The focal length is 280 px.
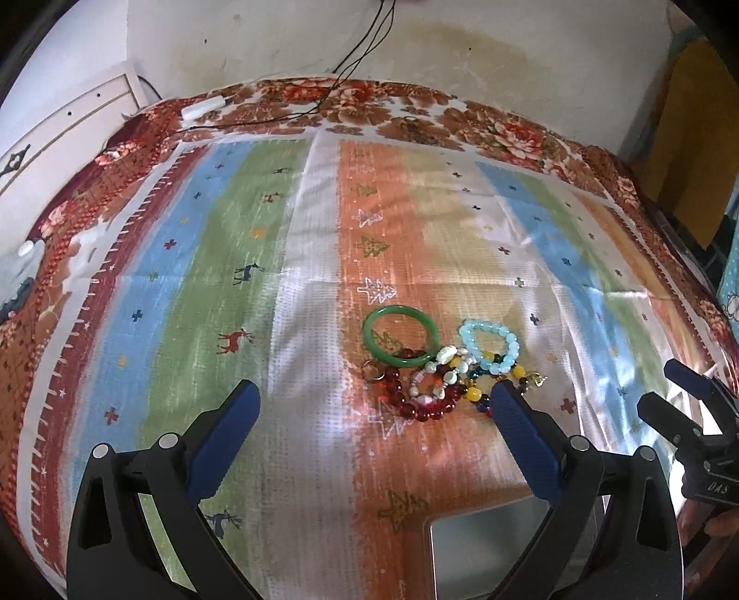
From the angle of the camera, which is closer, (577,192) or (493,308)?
(493,308)

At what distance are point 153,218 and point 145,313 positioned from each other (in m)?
0.19

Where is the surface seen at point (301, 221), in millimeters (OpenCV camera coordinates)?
(-95, -110, 354)

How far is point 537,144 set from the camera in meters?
0.69

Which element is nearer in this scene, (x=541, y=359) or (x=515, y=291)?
(x=541, y=359)

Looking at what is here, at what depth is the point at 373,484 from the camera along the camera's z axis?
18.3 centimetres

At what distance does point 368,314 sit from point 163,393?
0.701 feet

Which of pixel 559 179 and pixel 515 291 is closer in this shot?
pixel 515 291

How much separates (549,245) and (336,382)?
41.1cm

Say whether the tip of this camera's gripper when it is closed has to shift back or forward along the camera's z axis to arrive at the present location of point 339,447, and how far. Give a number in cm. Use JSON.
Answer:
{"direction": "forward", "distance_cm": 6.6}

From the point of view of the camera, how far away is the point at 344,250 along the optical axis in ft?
1.09

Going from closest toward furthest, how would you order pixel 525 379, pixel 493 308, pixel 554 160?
pixel 525 379 → pixel 493 308 → pixel 554 160

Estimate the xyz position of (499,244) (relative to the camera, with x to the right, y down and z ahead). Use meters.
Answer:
(0.184, -0.088, 0.381)

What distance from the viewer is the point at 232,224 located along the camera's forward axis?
33.2 centimetres

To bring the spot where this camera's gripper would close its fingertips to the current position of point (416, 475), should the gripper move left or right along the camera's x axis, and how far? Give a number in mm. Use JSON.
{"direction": "right", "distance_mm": 33}

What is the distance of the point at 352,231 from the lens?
1.167 ft

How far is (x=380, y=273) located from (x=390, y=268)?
0.02m

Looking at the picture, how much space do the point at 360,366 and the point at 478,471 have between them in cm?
13.9

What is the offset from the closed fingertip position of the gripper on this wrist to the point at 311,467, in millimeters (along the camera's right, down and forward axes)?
(-46, 86, 52)

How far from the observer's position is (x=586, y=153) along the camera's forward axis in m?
0.73

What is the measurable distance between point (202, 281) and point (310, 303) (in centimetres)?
12.8

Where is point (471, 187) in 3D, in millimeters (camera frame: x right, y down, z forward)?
(183, -223, 483)

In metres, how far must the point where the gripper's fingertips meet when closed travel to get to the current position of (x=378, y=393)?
0.11

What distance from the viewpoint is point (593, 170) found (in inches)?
28.38

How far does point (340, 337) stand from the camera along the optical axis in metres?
0.26

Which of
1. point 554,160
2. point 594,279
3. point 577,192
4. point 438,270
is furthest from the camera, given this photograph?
point 554,160

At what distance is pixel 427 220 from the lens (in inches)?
15.36
